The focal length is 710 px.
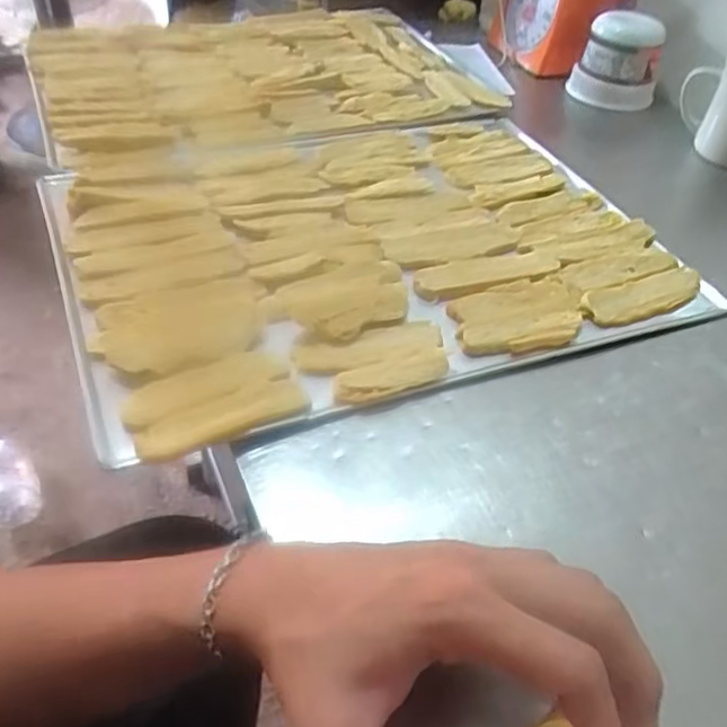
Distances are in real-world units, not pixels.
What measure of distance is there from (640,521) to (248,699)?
235 millimetres

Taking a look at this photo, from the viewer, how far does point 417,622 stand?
0.258 metres

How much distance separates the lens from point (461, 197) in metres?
0.600

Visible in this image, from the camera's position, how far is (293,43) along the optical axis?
79.2 cm

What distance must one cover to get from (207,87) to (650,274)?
1.507ft

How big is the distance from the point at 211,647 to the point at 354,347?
213 millimetres

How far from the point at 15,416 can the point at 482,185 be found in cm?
110.4

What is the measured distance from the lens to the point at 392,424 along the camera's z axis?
16.45 inches

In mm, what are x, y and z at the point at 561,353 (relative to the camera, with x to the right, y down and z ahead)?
(133, -7, 477)

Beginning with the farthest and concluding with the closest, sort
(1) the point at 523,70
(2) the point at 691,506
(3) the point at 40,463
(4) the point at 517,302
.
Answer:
(3) the point at 40,463 > (1) the point at 523,70 > (4) the point at 517,302 > (2) the point at 691,506

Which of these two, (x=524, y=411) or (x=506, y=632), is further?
(x=524, y=411)

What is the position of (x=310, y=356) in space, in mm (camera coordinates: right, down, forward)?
(-34, -4, 449)

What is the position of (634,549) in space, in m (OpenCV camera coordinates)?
(0.142, 0.097, 0.373)

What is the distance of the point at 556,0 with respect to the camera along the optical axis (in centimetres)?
81.1

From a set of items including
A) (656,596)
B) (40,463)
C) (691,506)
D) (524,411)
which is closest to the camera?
(656,596)

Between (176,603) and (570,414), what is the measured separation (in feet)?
0.843

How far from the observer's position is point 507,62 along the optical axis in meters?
0.836

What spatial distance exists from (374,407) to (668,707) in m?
0.210

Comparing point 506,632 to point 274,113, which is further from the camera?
point 274,113

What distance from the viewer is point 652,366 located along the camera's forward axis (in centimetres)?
48.1

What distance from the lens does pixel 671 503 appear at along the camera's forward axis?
0.395 m

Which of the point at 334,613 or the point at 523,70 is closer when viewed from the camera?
the point at 334,613

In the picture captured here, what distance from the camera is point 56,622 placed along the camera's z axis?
1.054 feet
